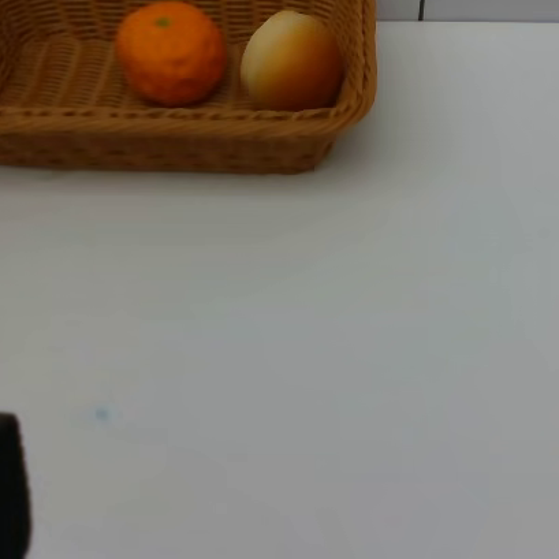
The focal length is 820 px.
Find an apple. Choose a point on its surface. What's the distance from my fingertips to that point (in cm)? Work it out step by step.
Where the fingertips would meet: pixel (344, 448), depth: about 12.0 cm
Apple: pixel (290, 59), depth: about 52.5 cm
Forward = object depth - fingertip depth = 52.5 - 12.0 = 40.5 cm
Right of the fingertips: about -1.9 cm
Down from the fingertips: about -14.4 cm
Straight-line distance = sqrt(forward^2 + right^2 + down^2) = sqrt(40.5^2 + (-1.9)^2 + (-14.4)^2) = 43.0 cm
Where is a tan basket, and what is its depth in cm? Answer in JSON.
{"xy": [12, 130], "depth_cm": 49.5}
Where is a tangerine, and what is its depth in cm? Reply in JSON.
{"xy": [171, 53], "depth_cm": 55.6}
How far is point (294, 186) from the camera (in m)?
0.55
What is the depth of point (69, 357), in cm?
45.6
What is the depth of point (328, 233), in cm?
52.1
